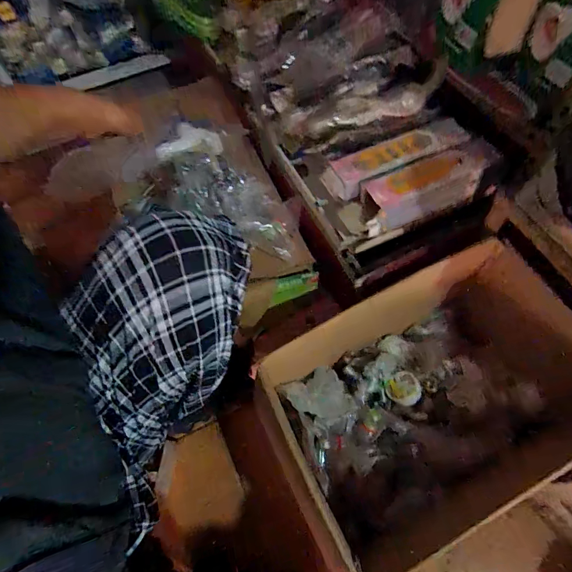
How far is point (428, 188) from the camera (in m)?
0.51
